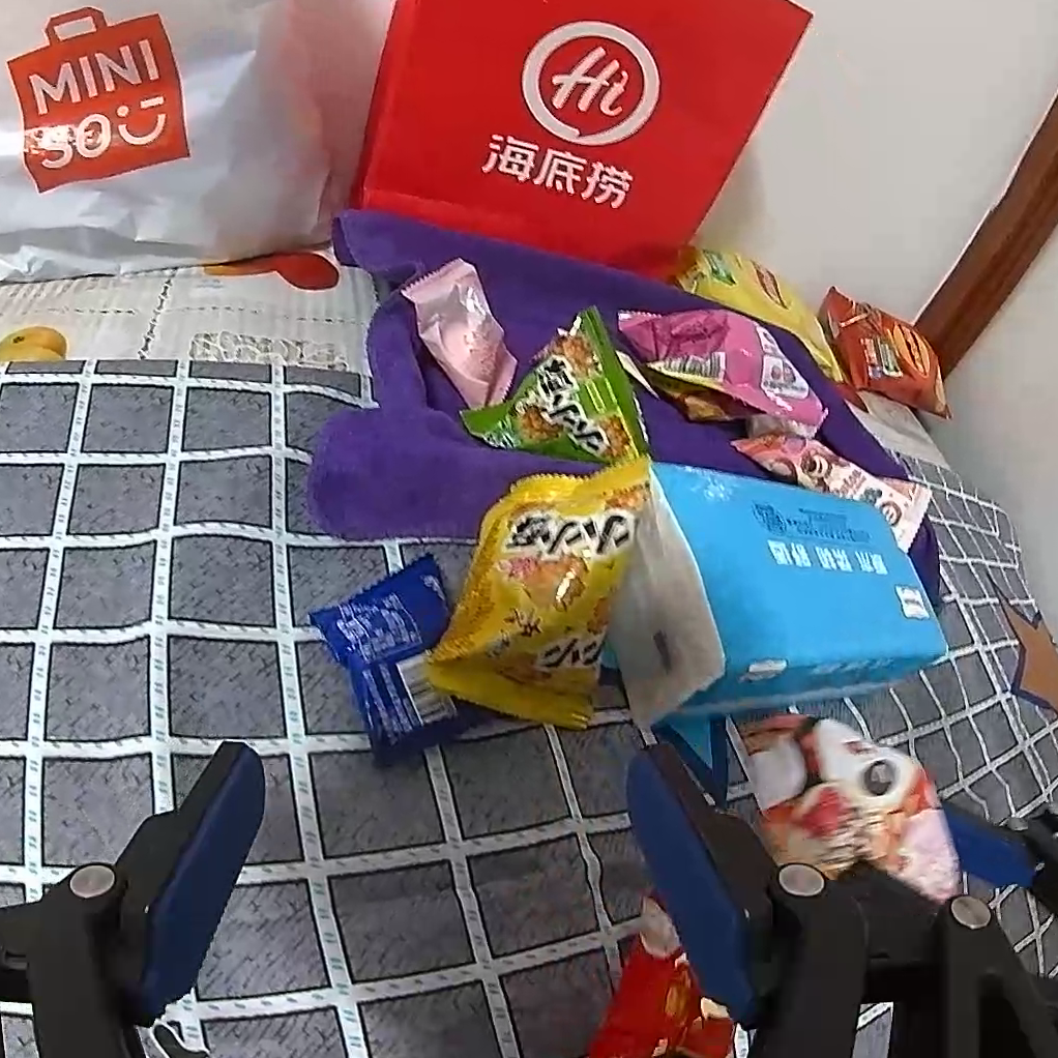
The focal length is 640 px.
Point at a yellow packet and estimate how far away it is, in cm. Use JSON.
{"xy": [522, 643], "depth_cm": 18.2}
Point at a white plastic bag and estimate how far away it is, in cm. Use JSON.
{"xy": [68, 143], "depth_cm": 22.2}
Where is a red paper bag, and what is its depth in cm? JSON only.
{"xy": [574, 82], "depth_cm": 28.1}
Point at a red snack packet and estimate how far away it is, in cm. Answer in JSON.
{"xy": [660, 1049], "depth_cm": 13.6}
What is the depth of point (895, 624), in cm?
22.0
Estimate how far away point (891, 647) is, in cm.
21.4
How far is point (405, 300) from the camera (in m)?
0.264
